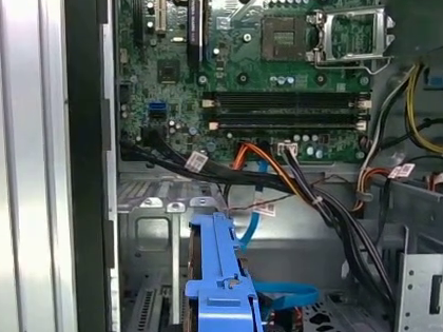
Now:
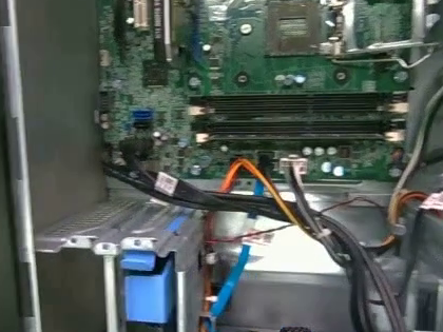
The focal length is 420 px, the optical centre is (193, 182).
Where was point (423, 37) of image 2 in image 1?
[383, 51]
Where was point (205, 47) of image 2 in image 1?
[215, 51]
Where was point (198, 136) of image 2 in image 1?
[211, 124]
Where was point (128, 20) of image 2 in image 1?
[147, 24]
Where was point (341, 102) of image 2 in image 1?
[321, 99]
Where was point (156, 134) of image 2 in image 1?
[171, 123]
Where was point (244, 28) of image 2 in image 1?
[245, 37]
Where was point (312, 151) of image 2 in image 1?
[300, 138]
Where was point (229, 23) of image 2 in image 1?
[233, 32]
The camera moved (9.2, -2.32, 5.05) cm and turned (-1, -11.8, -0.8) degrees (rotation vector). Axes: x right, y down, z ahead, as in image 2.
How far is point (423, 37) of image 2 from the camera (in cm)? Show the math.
Same point in image 1: (383, 51)
Lens distortion: small
With the camera's turn undone = (383, 51) rotated by (1, 11.8, 0.8) degrees = (504, 29)
Parallax in x = 504 − 423 = 81 px
Pixels from centre = 504 − 193 = 311 px
Depth = (focal length × move right − pixels from centre × move ahead) ÷ parallax = (420 × 9.2 − 311 × 5.05) ÷ 81 = (3864 − 1570.55) ÷ 81 = 2293.45 ÷ 81 = 28.3 cm
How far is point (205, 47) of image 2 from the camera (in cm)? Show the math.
Same point in image 1: (215, 51)
Lens distortion: small
With the camera's turn undone = (215, 51) rotated by (1, 11.8, 0.8) degrees = (306, 39)
Parallax in x = 306 − 205 = 101 px
Pixels from centre = 306 − 193 = 113 px
Depth = (focal length × move right − pixels from centre × move ahead) ÷ parallax = (420 × 9.2 − 113 × 5.05) ÷ 101 = (3864 − 570.65) ÷ 101 = 3293.35 ÷ 101 = 32.6 cm
